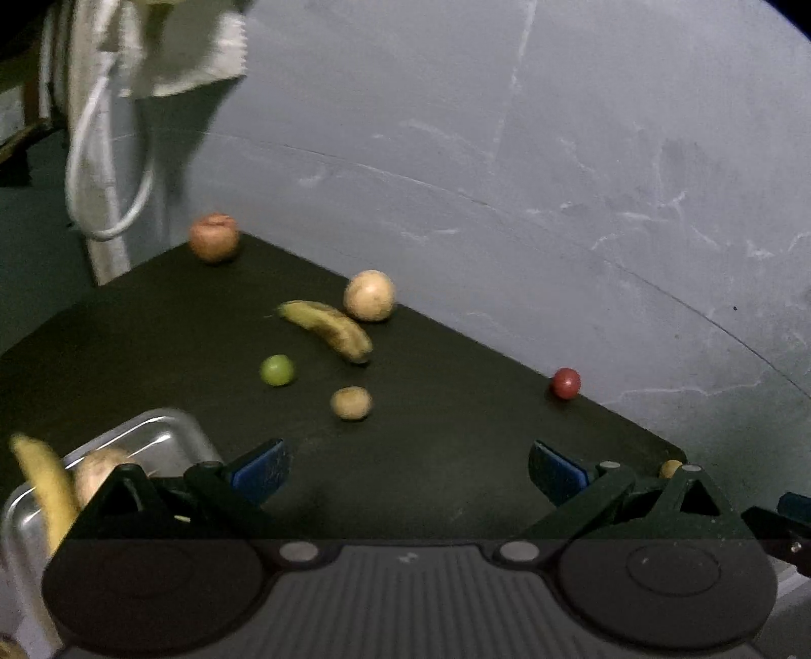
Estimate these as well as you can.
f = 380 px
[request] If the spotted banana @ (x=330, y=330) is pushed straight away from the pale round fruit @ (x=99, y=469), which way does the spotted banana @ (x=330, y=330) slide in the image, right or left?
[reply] right
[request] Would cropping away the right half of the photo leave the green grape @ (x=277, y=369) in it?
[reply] yes
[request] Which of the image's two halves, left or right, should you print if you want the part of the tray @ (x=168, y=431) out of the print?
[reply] right
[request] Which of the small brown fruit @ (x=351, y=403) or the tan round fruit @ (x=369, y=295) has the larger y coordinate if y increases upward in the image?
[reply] the tan round fruit
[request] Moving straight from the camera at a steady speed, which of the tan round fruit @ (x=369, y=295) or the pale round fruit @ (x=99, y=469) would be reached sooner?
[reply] the pale round fruit
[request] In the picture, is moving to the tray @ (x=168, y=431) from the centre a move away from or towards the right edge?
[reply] away from
